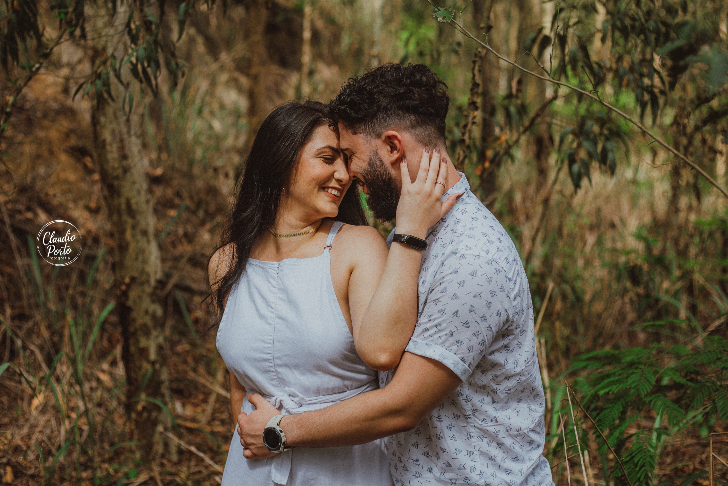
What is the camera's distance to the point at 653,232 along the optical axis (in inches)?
198

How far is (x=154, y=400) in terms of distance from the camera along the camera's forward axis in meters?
2.87

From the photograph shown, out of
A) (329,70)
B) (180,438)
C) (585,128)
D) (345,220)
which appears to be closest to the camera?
(345,220)

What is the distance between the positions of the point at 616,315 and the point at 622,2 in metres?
2.44

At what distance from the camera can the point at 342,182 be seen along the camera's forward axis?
175 centimetres

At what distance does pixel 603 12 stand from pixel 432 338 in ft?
22.0

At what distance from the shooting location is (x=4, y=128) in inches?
92.5

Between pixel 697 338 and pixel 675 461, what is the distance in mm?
1058

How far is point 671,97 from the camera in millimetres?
4309

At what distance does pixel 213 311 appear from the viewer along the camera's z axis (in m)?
2.27

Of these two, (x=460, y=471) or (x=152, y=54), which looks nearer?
(x=460, y=471)

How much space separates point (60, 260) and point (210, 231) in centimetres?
261

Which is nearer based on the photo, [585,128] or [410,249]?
[410,249]

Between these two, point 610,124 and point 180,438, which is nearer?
point 610,124

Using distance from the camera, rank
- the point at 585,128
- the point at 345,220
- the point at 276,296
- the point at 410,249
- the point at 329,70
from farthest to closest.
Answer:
the point at 329,70 → the point at 585,128 → the point at 345,220 → the point at 276,296 → the point at 410,249

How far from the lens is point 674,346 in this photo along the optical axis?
233 centimetres

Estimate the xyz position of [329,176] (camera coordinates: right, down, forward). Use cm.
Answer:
(-12, -24, 174)

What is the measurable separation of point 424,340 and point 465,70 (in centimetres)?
978

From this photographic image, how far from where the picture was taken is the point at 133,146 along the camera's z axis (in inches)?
111

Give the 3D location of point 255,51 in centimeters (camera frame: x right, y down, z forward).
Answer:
(-143, -251, 641)

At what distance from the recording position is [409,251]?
136cm

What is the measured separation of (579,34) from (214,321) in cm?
241

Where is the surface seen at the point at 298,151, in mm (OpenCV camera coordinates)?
(-236, -326, 1750)
